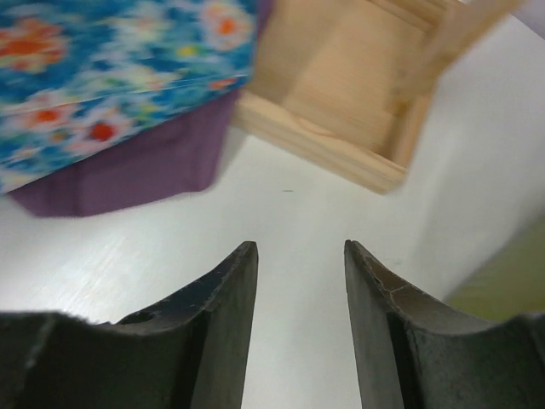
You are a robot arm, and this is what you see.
The spot at pixel (382, 325) — depth? In inches, please.
2.9
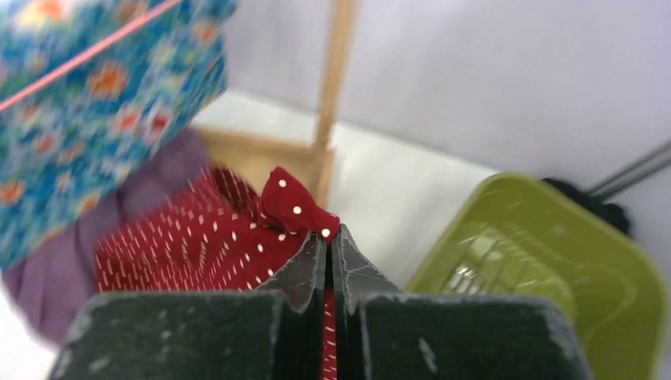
The spot at pixel (653, 359) — depth? In inches, please.
15.9
